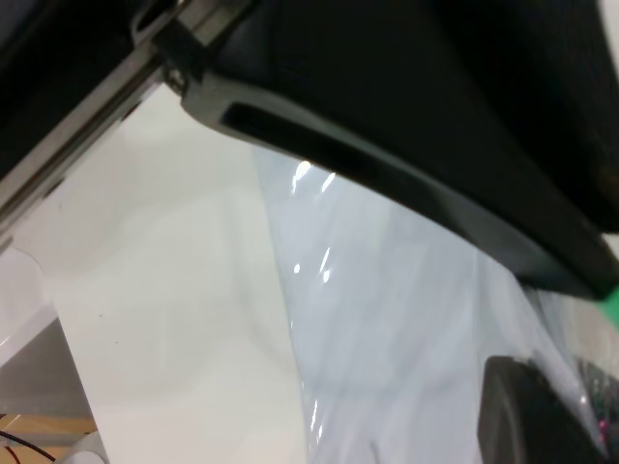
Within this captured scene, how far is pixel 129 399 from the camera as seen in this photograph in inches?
14.80

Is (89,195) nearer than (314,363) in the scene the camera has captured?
No

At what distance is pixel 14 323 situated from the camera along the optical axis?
3.073 ft

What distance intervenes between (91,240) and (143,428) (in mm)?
145

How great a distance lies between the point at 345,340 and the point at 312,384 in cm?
3.0

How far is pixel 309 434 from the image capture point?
31.7cm

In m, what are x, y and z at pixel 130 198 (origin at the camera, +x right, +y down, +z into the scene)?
(-0.126, -0.028, 0.426)

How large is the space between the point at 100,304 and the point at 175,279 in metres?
0.064

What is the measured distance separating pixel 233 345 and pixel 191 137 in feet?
0.505

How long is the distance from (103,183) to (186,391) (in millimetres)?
177

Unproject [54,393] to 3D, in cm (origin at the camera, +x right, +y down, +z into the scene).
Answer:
(-47.3, 29.8, 112.7)

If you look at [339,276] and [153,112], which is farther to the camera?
[153,112]

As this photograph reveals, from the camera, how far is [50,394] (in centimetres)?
112.6

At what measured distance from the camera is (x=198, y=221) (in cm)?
39.1

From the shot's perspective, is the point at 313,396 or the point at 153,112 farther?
the point at 153,112

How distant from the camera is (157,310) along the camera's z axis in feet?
1.265

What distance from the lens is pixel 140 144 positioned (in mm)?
437

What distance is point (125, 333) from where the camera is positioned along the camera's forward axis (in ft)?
1.288

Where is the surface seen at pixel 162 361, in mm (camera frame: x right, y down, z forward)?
(-90, 78, 373)

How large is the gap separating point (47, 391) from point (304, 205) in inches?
36.92

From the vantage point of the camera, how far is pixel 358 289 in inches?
12.95
